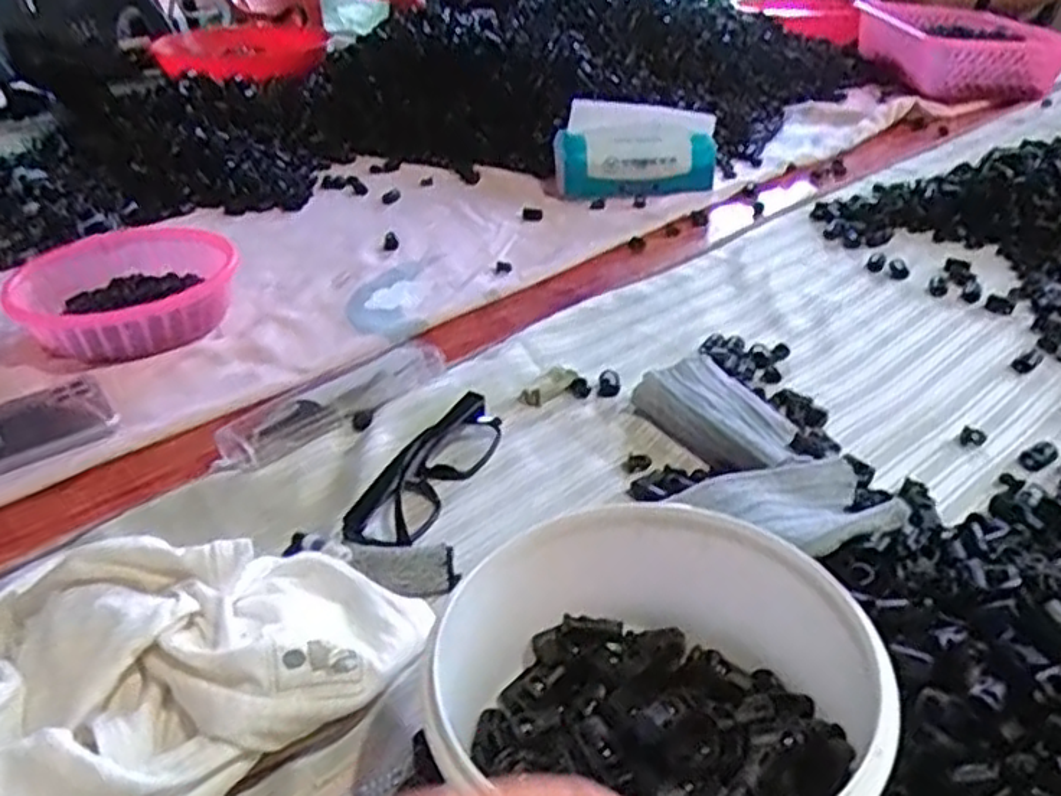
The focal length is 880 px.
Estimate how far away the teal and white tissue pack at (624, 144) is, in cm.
97.6
